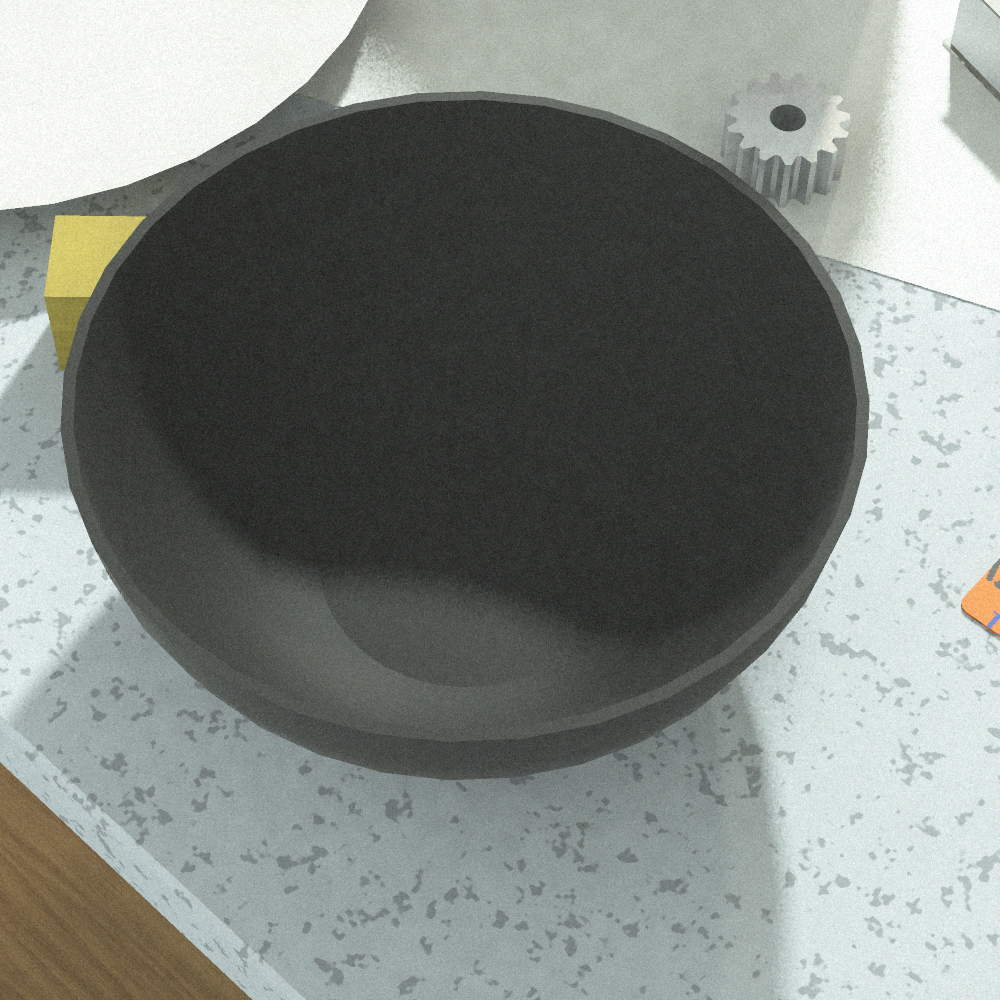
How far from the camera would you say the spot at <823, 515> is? 60.4 cm.
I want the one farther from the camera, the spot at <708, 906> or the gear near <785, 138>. The gear near <785, 138>.
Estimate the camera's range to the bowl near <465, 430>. 68.2 cm.
